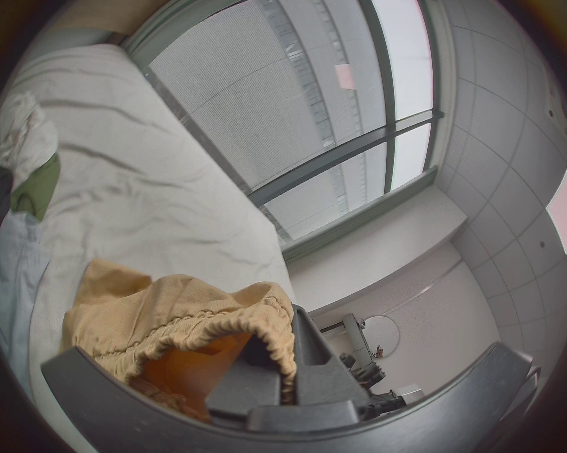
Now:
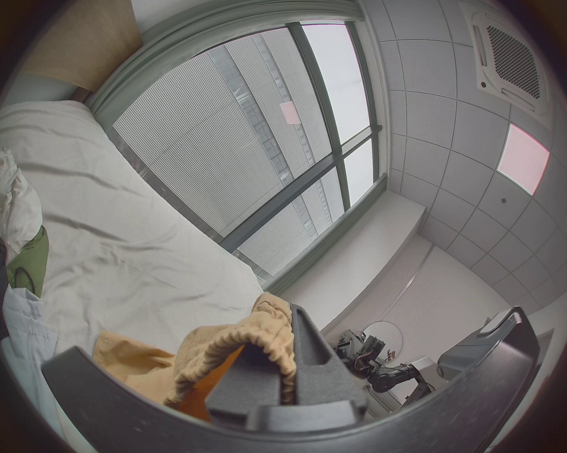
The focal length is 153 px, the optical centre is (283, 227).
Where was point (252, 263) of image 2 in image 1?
[277, 222]
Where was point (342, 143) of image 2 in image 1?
[397, 119]
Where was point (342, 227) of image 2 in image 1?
[376, 210]
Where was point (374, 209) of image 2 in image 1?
[414, 201]
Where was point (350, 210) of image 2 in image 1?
[389, 195]
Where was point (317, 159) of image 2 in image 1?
[366, 130]
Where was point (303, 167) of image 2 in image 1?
[349, 137]
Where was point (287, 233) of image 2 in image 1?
[318, 201]
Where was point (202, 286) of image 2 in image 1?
[219, 233]
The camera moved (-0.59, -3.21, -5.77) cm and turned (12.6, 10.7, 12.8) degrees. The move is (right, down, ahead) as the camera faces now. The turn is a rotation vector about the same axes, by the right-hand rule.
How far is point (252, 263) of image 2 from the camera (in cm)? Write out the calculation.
Match in image 1: (277, 222)
Lens distortion: small
Without the rotation = (277, 222) rotated by (-12.6, -10.7, -12.8) degrees = (250, 261)
Disparity in x = 250 - 252 = -2 px, too small to triangulate
Depth ≈ 175.3 cm
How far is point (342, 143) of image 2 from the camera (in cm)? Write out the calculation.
Match in image 1: (397, 119)
Lens distortion: too large to triangulate
Depth ≈ 171.5 cm
